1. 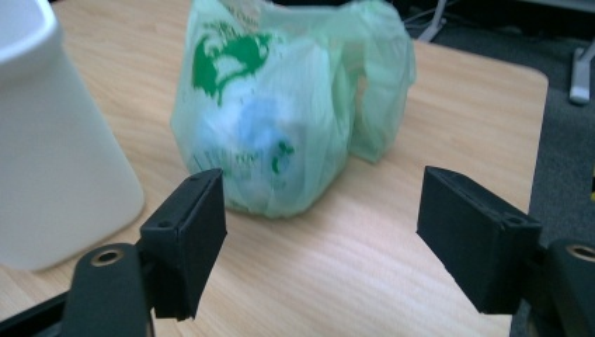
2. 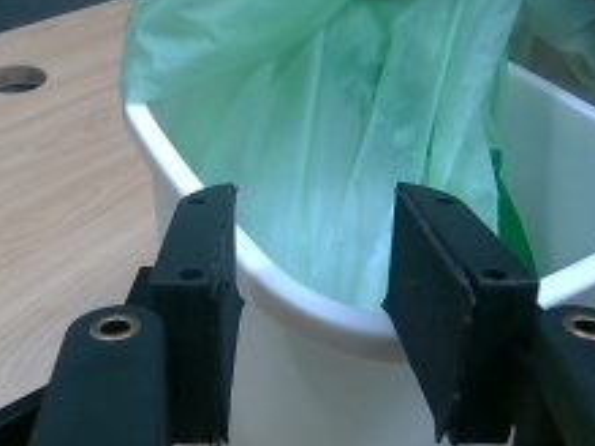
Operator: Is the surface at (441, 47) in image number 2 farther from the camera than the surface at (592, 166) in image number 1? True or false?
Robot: false
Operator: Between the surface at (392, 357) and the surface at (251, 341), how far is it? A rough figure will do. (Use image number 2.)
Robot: 45 mm
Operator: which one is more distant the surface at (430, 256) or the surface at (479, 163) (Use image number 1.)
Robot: the surface at (479, 163)
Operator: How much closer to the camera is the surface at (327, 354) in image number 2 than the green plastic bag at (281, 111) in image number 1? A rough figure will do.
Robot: 107 mm
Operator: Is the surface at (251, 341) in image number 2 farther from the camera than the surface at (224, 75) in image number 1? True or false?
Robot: false
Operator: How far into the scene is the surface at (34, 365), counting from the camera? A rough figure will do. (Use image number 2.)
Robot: 267 mm
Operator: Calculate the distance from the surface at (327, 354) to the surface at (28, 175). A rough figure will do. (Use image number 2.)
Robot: 329 mm
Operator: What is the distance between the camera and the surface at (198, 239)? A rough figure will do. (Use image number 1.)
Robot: 74 mm
